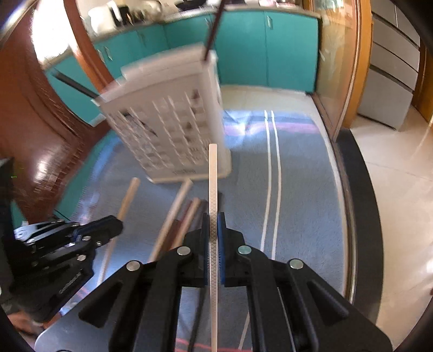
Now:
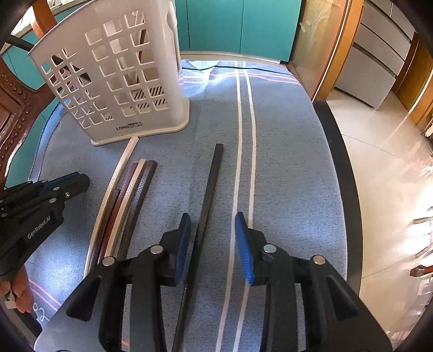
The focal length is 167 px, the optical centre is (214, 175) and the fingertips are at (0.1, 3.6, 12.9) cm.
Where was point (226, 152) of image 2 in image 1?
[259, 195]
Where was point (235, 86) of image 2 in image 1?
[266, 138]
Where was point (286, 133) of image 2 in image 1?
[305, 180]
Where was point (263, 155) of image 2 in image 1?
[286, 197]
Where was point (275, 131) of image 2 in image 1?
[296, 178]
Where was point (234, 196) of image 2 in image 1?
[263, 227]
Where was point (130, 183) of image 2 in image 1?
[186, 216]
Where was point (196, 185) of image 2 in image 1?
[236, 219]
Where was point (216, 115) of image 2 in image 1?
[251, 164]
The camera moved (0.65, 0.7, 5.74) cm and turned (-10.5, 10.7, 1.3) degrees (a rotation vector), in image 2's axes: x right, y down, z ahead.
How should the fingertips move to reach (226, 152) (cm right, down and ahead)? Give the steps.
Match in image 1: (259, 195)
Lens distortion: too large to triangulate
Depth ≈ 15.0 cm
Right of the camera = (x − centre x) × depth ÷ focal length = (226 − 214) × 15.0 ÷ 167 = 1.1 cm
Down from the camera = (y − centre y) × depth ÷ focal length = (152 − 175) × 15.0 ÷ 167 = -2.1 cm
Offset = (right, down, depth) − fingertips = (1.1, -2.1, 15.0) − (0.1, 3.6, 12.9) = (1.0, -5.7, 2.1) cm
Would closing now pinch that exact spot? no
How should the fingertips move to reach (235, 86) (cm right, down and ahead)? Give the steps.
Match in image 1: (266, 138)
Lens distortion: too large to triangulate
Depth ≈ 18.8 cm
Right of the camera ≈ 2.7 cm
Down from the camera ≈ -11.2 cm
Offset = (right, down, depth) − fingertips = (2.7, -11.2, 18.8) − (0.1, 3.6, 12.9) = (2.6, -14.8, 5.9) cm
Would closing now pinch that exact spot? no
